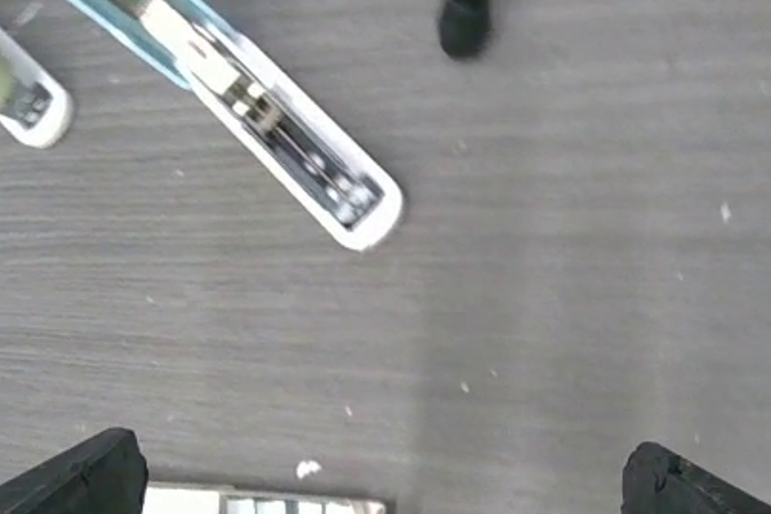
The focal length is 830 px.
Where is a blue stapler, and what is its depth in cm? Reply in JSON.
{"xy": [225, 82], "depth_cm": 29.1}
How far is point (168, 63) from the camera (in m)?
0.298
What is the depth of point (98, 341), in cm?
34.4
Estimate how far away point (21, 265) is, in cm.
35.9
